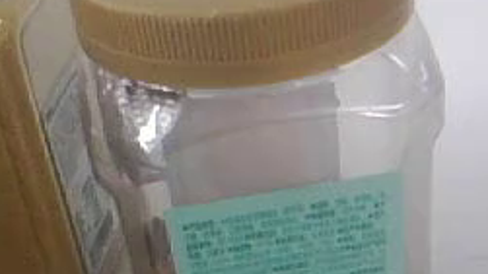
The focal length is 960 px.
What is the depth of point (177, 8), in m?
0.225
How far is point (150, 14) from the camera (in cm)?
22.6
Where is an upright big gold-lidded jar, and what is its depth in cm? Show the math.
Pixel: (261, 133)
Edges: (141, 189), (441, 130)
Apparent size = sqrt((441 - 141)**2 + (189 - 130)**2) = 306 px
True size ~ 8.4 cm
Distance from the camera = focal length * true size / apparent size = 960 * 8.4 / 306 = 26.4 cm
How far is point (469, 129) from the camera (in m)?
0.461
